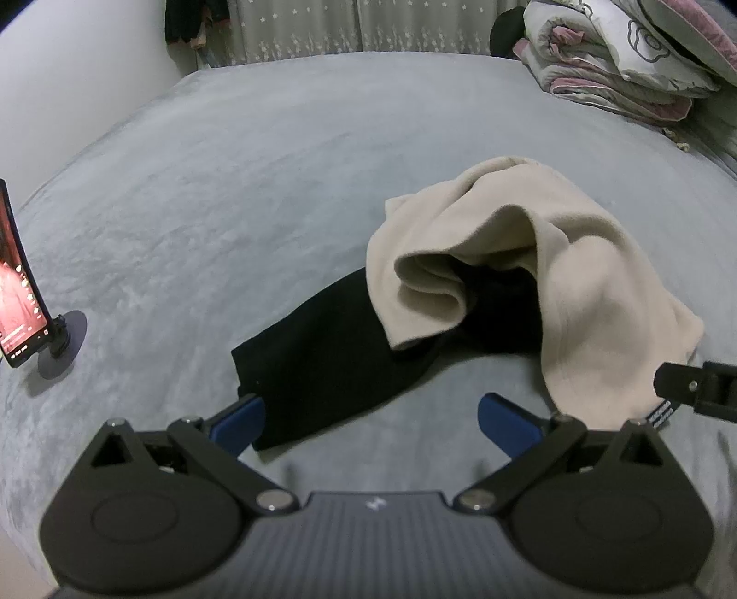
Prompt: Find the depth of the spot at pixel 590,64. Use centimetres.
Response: 59.8 cm

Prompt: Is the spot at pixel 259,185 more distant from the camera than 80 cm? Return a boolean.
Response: false

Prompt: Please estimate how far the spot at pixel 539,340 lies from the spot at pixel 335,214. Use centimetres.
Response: 22.7 cm

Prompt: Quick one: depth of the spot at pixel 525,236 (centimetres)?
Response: 19.0 cm

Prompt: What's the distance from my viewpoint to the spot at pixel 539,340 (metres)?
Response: 0.219 m

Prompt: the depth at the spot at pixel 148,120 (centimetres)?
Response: 76.6 cm

